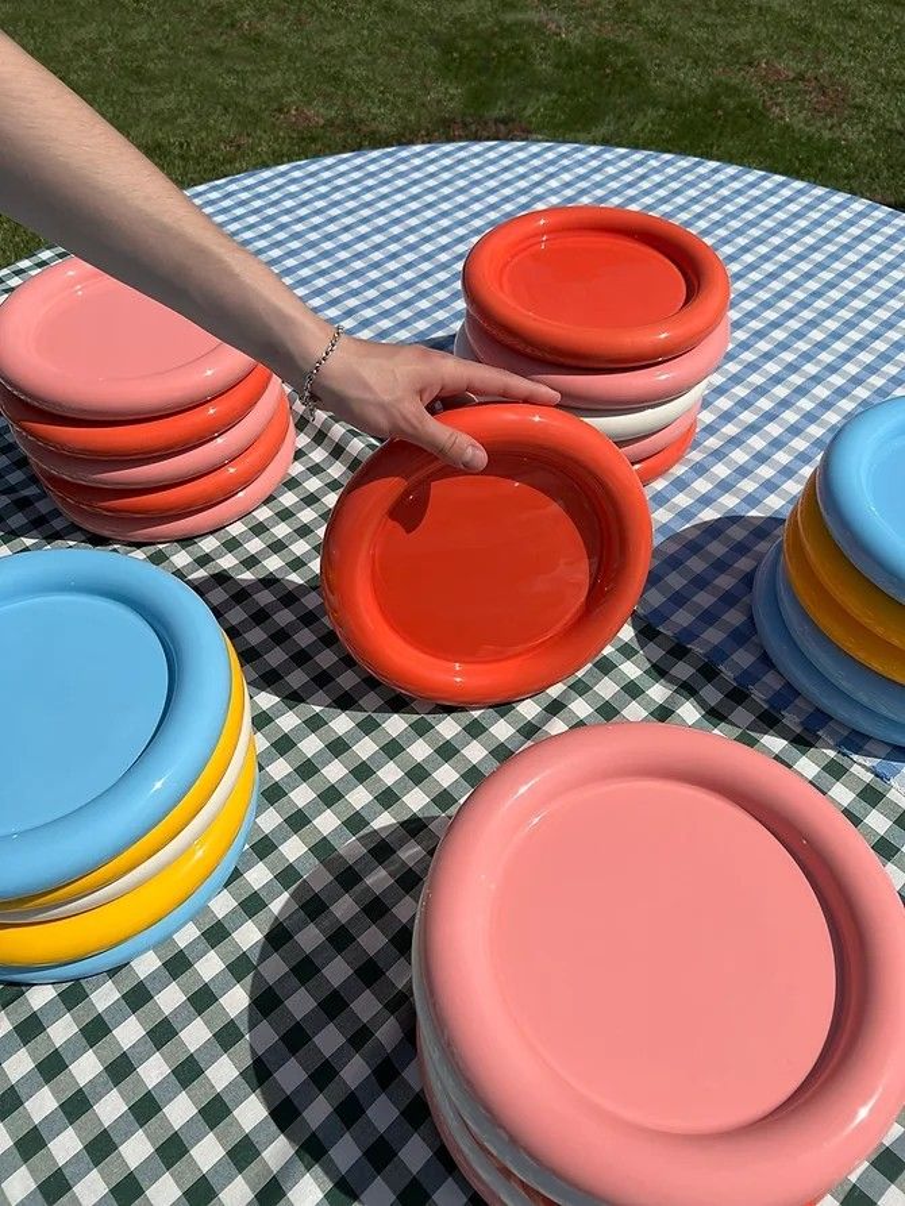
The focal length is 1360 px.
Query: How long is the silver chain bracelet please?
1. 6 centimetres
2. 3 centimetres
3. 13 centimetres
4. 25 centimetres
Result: 1
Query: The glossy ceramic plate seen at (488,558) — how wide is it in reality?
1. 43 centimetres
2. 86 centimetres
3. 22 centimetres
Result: 3
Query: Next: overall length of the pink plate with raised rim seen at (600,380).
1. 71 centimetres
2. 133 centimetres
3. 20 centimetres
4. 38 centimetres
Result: 3
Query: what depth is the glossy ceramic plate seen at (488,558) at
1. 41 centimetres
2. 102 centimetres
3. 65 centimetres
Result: 2
